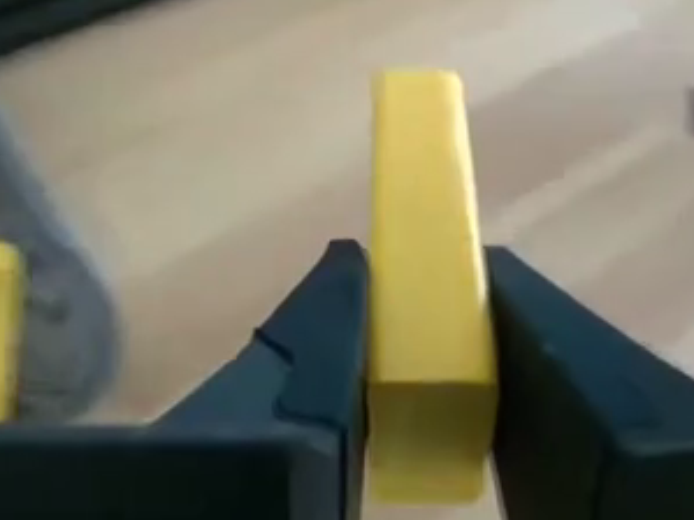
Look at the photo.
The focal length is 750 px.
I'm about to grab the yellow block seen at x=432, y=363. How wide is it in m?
Around 0.014 meters
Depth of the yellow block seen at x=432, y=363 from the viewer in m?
Around 0.081 meters
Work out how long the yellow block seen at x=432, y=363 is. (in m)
Around 0.062 meters
